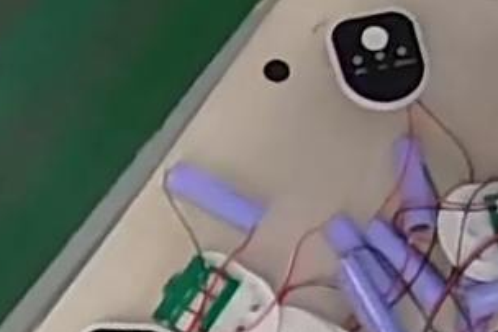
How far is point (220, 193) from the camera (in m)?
0.475
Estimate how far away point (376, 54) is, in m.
0.510
